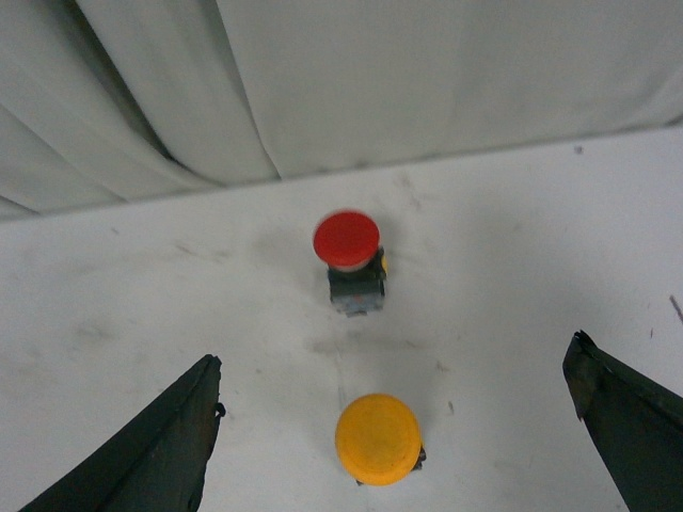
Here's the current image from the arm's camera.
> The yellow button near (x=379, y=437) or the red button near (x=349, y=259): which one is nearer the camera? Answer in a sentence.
Of the yellow button near (x=379, y=437) and the red button near (x=349, y=259), the lower depth value goes to the yellow button.
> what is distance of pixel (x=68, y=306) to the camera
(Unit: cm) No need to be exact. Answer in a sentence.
Looking through the camera, pixel (x=68, y=306) is about 34 cm away.
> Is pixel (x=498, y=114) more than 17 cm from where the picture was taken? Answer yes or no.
Yes
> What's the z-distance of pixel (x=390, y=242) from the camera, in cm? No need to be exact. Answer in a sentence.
Pixel (x=390, y=242) appears at a camera distance of 32 cm.
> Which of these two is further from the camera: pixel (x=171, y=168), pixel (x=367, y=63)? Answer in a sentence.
Measured from the camera, the farther of pixel (x=171, y=168) and pixel (x=367, y=63) is pixel (x=171, y=168).
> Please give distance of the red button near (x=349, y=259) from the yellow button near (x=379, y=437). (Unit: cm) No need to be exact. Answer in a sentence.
The actual distance between the red button near (x=349, y=259) and the yellow button near (x=379, y=437) is close to 9 cm.
